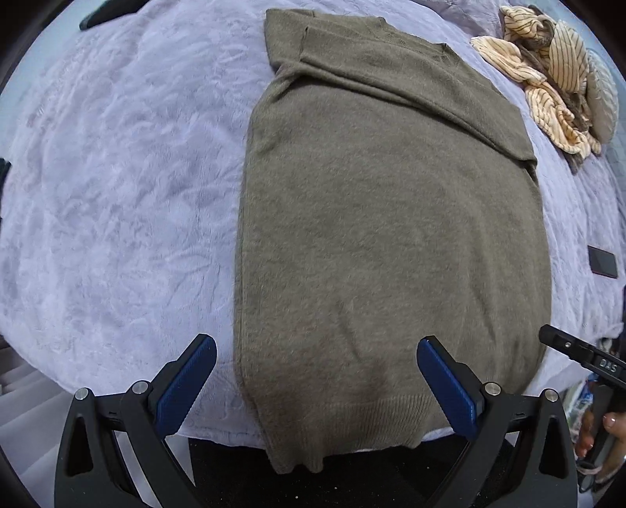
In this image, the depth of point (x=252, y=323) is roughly 16.0 centimetres.
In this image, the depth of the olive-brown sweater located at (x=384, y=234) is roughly 19.1 centimetres.
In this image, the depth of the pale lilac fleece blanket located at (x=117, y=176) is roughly 15.3 centimetres.
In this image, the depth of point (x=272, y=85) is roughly 17.8 centimetres.
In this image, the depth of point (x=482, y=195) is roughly 21.8 centimetres.
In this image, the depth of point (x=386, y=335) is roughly 17.6 centimetres.
